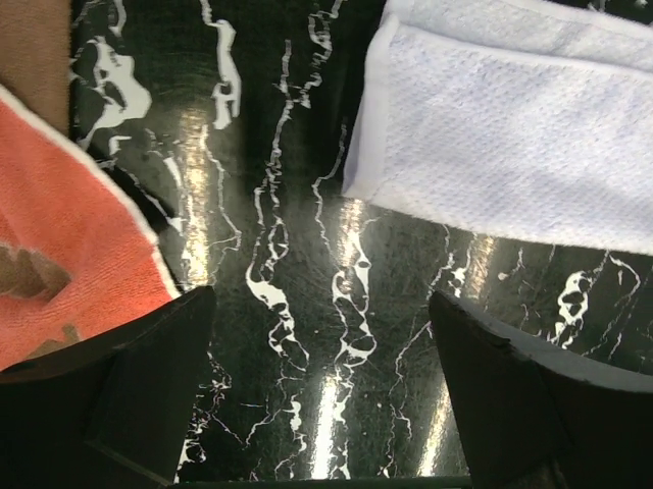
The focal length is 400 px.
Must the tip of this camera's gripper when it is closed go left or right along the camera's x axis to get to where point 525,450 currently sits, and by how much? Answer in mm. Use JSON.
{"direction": "right", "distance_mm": 42}

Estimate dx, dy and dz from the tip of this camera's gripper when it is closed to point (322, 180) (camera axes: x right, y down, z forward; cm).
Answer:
(-0.1, -5.8, 8.2)

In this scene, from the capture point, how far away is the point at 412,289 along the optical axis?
0.874 feet

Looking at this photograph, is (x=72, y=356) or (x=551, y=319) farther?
(x=551, y=319)

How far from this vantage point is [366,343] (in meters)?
0.279

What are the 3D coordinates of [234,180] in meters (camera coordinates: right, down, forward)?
(-0.053, -0.038, 0.225)

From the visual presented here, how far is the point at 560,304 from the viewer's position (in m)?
0.284

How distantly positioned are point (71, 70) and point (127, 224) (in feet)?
0.263

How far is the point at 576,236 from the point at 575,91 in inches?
3.44

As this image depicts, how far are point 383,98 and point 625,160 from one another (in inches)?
6.24

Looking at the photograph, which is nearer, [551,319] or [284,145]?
[284,145]

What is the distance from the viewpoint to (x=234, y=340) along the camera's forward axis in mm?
267

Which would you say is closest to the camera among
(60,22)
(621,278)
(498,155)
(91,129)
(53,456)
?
(53,456)

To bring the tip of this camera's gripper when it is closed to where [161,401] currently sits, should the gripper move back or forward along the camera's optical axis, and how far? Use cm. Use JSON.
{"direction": "back", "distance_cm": 4.8}

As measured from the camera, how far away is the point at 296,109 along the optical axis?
214 millimetres

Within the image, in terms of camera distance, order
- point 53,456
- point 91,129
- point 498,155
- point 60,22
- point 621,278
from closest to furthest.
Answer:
1. point 53,456
2. point 60,22
3. point 91,129
4. point 498,155
5. point 621,278

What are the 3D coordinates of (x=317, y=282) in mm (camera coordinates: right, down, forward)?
(-7, 22, 257)

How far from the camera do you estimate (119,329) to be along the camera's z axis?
9.9cm

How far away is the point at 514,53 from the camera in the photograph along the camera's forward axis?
0.696ft

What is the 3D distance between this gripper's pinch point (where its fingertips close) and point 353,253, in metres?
0.104

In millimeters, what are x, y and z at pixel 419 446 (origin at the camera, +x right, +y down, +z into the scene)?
(76, 164, 326)

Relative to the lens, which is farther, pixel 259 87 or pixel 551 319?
pixel 551 319

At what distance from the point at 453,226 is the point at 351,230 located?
0.060 metres

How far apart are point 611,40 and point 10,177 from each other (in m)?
0.324

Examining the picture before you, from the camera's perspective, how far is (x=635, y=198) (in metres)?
0.252

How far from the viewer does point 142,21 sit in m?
0.191

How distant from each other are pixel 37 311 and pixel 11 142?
8.5cm
